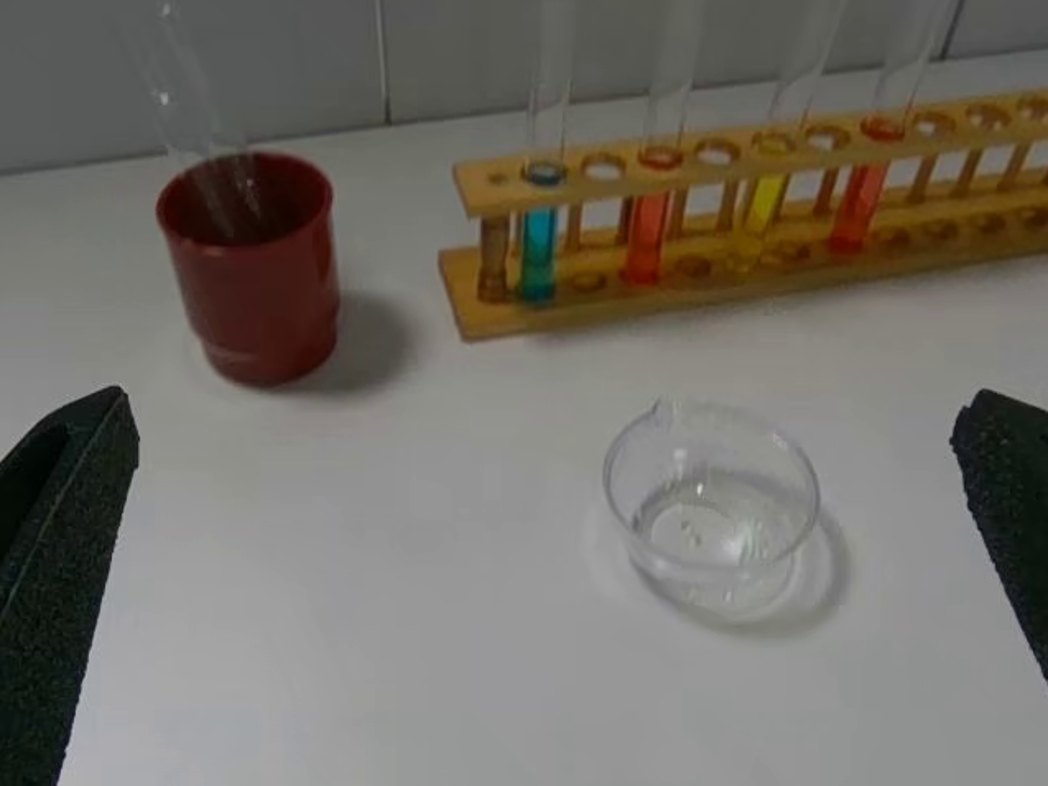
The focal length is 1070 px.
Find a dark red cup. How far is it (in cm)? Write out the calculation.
Position in the image: (254, 273)
Edge pixels: (180, 288), (333, 250)
Apparent span = sqrt((333 - 180)^2 + (288 - 250)^2) = 158 px
Real span ≈ 7.3 cm
Distance = focal length * real span / apparent span = 1070 * 7.3 / 158 = 49.4 cm
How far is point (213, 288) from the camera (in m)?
0.48
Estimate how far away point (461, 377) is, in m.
0.53
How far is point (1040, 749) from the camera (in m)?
0.40
